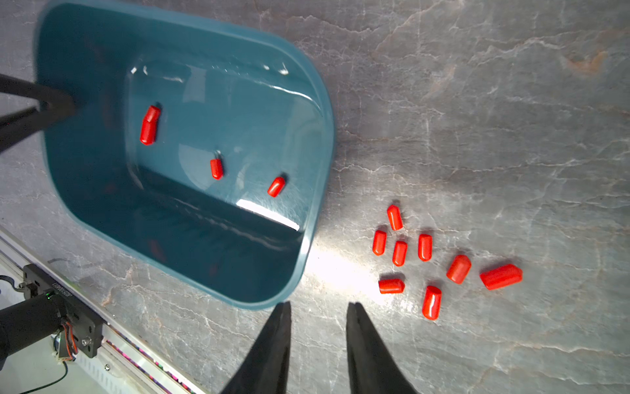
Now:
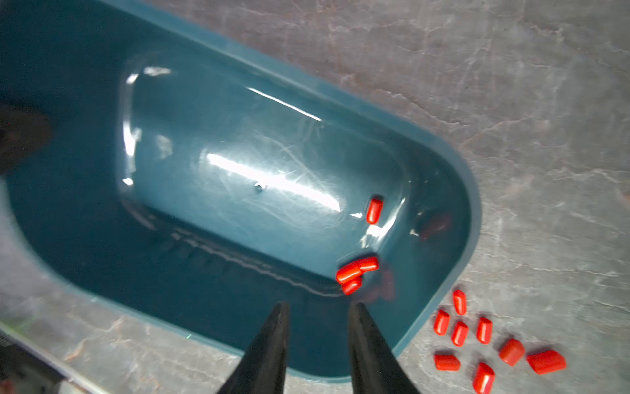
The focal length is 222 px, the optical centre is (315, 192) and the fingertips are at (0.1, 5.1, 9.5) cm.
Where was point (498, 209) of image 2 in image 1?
[423, 110]
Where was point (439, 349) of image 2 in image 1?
[384, 274]
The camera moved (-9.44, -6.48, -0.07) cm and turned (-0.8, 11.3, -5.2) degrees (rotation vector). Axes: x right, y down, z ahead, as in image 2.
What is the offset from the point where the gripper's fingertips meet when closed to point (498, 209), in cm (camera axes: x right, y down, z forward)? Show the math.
Same point in image 1: (423, 110)
Lens distortion: small
Without the rotation = (423, 110) rotated by (0.8, -11.3, 5.2) degrees = (380, 120)
Disparity in x = 380 - 498 = -118 px
Pixels from centre = 380 - 315 = 65 px
Depth = (focal length * move right - pixels from centre * move ahead) / disparity = (222 * (-9.44) - 65 * (-0.07)) / (-118) = (-2095.68 - (-4.55)) / (-118) = -2091.13 / (-118) = 17.7 cm
Right of the camera = (x - centre x) * depth / focal length = (498 - 315) * 17.7 / 222 = 14.6 cm
Down from the camera = (y - centre y) * depth / focal length = (209 - 192) * 17.7 / 222 = 1.4 cm
From the fingertips = (right, down, depth) - fingertips = (14.6, 1.4, 17.7) - (0.1, 5.1, 9.5) = (14.5, -3.7, 8.2) cm
If I closed now, would that point be between the fingertips? no
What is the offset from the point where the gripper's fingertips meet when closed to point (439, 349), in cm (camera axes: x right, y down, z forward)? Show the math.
Same point in image 1: (384, 274)
Lens distortion: small
Without the rotation = (384, 274) rotated by (0.8, -11.3, 5.2) degrees = (331, 271)
Disparity in x = 331 - 439 = -108 px
Pixels from centre = 331 - 315 = 16 px
Depth = (focal length * move right - pixels from centre * move ahead) / disparity = (222 * (-9.44) - 16 * (-0.07)) / (-108) = (-2095.68 - (-1.12)) / (-108) = -2094.56 / (-108) = 19.4 cm
Right of the camera: about 10.8 cm
Down from the camera: about 12.9 cm
From the fingertips = (right, down, depth) - fingertips = (10.8, 12.9, 19.4) - (0.1, 5.1, 9.5) = (10.7, 7.8, 9.9) cm
If I closed now, would that point be between the fingertips? no
